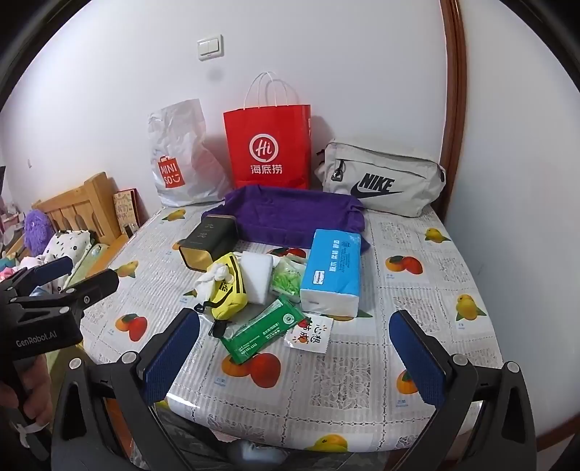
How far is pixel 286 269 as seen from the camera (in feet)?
1.240

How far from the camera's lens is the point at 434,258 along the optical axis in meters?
0.432

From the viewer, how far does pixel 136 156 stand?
725 millimetres

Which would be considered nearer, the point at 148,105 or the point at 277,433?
the point at 277,433

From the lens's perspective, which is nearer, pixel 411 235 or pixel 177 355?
pixel 177 355

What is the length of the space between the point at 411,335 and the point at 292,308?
0.269 m

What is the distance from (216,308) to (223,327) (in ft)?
0.103

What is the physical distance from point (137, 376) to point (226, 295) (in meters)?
0.276

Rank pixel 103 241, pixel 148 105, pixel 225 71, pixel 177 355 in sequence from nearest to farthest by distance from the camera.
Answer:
pixel 177 355 → pixel 225 71 → pixel 148 105 → pixel 103 241

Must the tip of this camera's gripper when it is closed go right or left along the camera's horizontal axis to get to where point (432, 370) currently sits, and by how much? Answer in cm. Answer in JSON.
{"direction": "right", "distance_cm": 5.0}

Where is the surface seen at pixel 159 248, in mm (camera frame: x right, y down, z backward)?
(-344, 6, -493)

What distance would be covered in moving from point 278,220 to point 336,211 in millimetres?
155

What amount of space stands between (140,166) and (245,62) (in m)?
0.609

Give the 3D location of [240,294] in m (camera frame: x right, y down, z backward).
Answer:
(-0.077, 0.068, -0.307)

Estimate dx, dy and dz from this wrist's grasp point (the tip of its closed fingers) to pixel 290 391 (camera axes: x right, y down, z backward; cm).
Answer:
(-0.7, 15.0, -11.5)

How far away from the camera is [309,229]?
52.1cm

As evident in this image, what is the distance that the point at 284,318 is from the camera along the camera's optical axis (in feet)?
1.074

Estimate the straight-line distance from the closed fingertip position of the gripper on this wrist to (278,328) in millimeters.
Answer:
208

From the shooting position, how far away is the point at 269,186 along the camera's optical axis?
25.45 inches

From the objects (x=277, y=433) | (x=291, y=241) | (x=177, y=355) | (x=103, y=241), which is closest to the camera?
(x=177, y=355)

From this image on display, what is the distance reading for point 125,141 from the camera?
2.229ft

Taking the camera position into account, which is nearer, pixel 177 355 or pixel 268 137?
pixel 177 355

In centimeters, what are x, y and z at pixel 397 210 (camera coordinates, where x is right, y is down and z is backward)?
(28.4, -9.9, -56.8)

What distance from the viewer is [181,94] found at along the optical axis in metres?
0.579

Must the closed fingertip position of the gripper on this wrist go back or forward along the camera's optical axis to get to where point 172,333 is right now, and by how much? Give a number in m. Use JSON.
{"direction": "back", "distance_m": 0.050}

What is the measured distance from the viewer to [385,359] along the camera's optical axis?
0.884 ft

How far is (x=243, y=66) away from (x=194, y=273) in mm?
637
